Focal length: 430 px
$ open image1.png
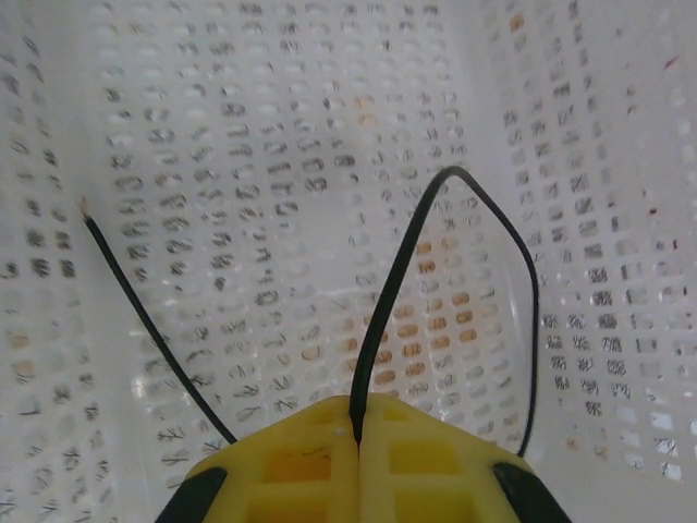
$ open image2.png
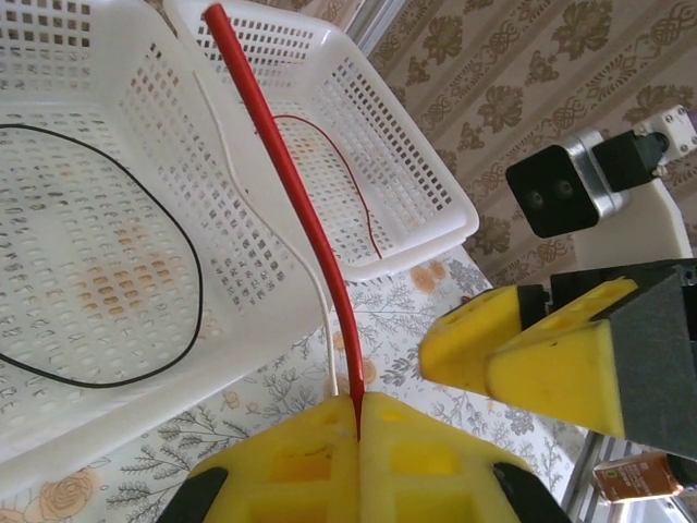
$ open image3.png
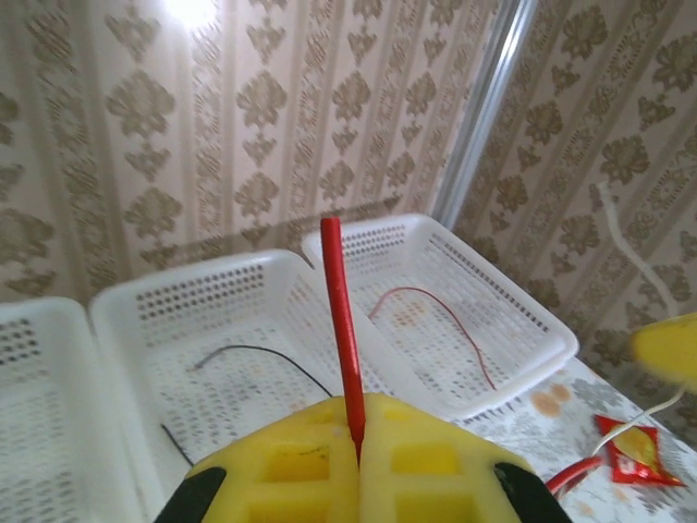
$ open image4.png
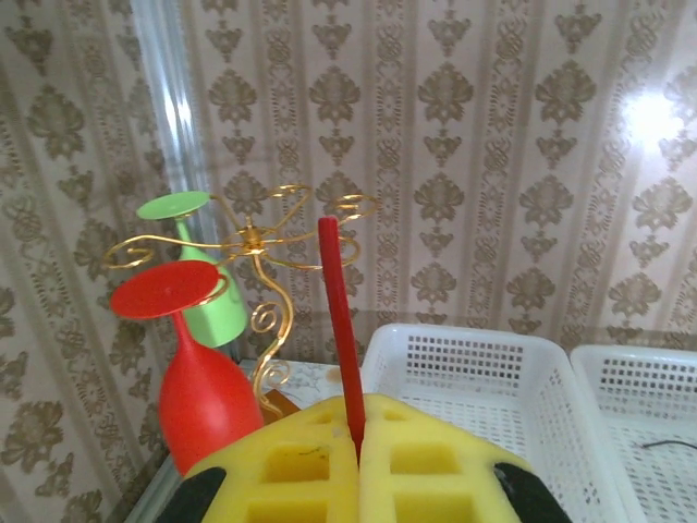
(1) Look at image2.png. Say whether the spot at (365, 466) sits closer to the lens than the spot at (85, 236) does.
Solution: Yes
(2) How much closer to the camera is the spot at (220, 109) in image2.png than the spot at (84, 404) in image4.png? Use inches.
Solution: 4
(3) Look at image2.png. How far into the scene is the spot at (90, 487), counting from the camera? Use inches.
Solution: 11
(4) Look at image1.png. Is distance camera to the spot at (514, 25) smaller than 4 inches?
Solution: No
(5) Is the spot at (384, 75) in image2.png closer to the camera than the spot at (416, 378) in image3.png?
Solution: No
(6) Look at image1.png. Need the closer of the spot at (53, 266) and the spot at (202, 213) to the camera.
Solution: spot at (53, 266)
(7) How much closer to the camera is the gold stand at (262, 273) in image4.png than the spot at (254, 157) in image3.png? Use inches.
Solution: 5
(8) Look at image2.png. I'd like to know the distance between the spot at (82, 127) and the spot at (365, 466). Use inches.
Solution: 17
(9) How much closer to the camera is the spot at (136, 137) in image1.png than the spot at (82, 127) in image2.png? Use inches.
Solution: 8
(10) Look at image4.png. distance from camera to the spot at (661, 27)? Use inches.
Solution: 18
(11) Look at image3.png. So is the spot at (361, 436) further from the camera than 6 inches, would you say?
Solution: No
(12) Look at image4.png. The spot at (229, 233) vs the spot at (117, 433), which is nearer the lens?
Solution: spot at (117, 433)
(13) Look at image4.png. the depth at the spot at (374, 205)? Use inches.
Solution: 24
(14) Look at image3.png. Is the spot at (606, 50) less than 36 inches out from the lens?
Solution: Yes
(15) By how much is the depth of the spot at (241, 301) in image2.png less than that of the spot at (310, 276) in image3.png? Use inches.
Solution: 8
